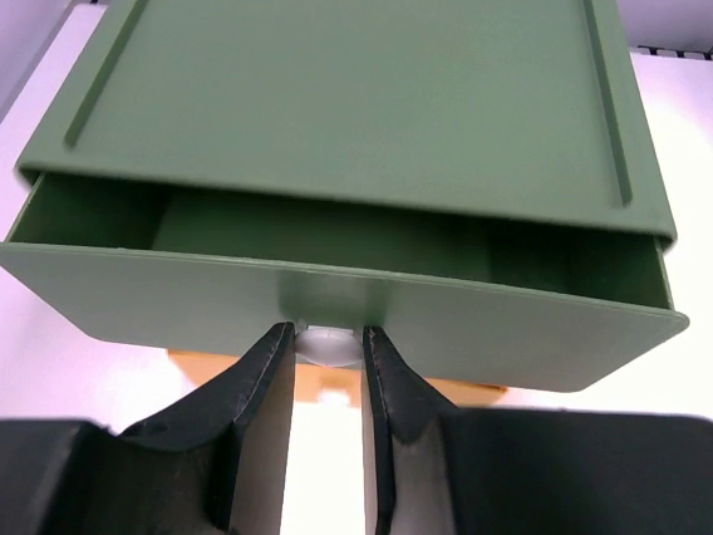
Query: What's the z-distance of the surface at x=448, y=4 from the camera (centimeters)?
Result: Approximately 18.3 cm
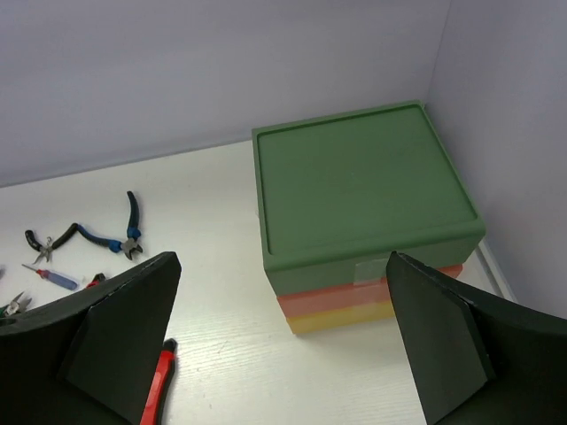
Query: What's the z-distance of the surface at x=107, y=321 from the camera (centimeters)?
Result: Approximately 9.1 cm
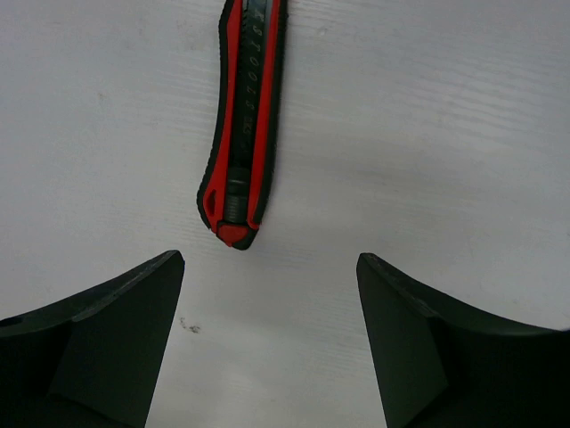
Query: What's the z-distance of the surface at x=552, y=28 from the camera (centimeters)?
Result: Approximately 16.5 cm
